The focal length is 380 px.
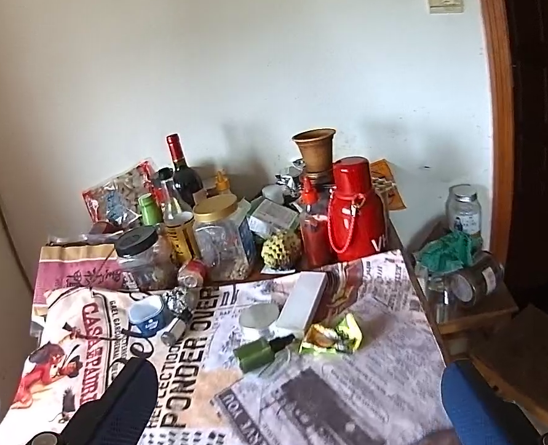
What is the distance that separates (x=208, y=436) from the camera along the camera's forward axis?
43.1cm

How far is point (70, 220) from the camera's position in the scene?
1.073 metres

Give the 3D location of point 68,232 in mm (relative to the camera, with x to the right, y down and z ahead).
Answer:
(-658, 18, 1089)

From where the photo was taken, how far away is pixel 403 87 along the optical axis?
0.864 metres

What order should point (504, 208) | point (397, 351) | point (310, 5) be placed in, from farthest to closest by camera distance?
1. point (504, 208)
2. point (310, 5)
3. point (397, 351)

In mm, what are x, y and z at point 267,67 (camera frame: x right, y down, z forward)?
(-19, -378, 869)

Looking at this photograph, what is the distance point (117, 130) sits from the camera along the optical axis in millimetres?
954

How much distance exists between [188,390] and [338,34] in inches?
31.94

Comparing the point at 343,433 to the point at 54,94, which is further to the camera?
the point at 54,94

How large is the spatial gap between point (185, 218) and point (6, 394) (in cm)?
86.6

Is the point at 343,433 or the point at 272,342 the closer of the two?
the point at 343,433

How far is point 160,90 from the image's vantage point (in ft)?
2.960

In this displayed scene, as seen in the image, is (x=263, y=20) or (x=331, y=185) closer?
(x=331, y=185)

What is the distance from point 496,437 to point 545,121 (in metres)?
1.971

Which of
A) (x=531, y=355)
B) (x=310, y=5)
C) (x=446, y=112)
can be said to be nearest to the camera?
(x=531, y=355)

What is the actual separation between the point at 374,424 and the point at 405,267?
31.3cm

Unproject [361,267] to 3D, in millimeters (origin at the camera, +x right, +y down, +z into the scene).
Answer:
(157, 79, 662)

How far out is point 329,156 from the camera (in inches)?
28.49

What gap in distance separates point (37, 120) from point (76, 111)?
147mm

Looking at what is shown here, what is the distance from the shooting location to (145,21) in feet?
2.690

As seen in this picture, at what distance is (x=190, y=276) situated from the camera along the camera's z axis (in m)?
0.738

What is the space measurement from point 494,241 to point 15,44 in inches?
61.41

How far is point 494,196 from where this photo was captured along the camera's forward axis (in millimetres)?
960
